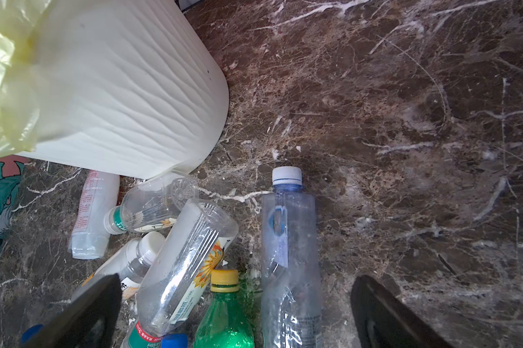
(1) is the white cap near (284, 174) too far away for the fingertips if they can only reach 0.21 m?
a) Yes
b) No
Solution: b
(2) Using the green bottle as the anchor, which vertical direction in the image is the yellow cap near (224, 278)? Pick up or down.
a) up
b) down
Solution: a
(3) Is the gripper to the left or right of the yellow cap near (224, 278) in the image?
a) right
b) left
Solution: a
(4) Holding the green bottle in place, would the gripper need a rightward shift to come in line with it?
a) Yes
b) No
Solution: b
